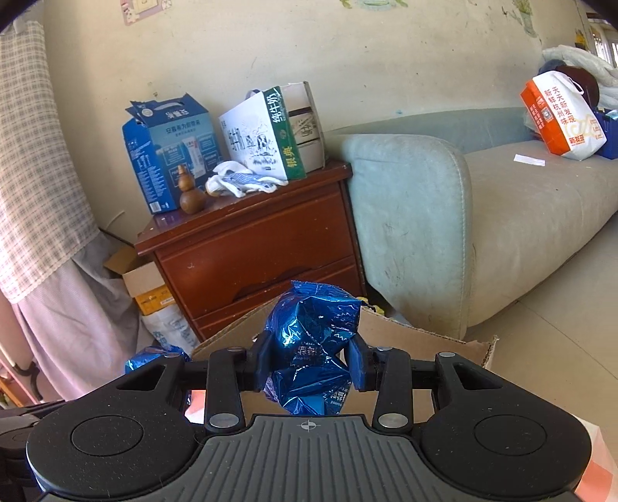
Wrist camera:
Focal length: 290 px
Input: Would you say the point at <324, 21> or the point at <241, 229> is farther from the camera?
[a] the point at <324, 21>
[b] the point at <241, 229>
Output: [a]
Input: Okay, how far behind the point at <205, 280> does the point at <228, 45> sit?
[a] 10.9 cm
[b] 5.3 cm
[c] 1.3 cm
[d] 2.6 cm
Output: [a]
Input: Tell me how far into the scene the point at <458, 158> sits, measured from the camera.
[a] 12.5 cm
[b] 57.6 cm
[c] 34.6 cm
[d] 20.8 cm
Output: [c]
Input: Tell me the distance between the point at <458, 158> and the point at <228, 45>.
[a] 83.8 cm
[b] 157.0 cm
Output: [a]
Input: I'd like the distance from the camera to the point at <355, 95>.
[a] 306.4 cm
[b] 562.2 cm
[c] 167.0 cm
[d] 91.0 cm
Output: [d]
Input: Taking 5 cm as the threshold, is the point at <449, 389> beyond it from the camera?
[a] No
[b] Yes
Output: [b]
